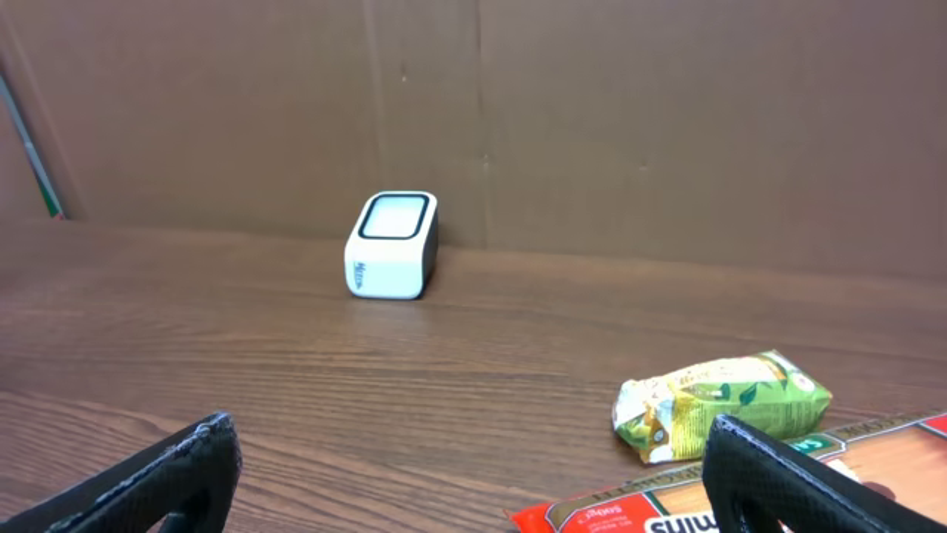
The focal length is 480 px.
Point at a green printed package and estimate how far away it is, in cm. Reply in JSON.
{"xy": [755, 387], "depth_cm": 31.1}
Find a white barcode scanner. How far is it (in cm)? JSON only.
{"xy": [392, 239], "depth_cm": 53.0}
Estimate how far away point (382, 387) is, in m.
0.401
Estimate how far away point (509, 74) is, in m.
0.562
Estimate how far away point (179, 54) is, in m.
0.681
